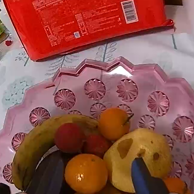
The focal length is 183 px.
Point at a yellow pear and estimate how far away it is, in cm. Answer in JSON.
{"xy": [144, 151], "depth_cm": 15.7}
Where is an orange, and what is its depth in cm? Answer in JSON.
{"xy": [86, 173], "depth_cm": 16.0}
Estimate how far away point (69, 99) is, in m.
0.247
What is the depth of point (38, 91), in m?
0.239
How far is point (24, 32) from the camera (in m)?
0.301
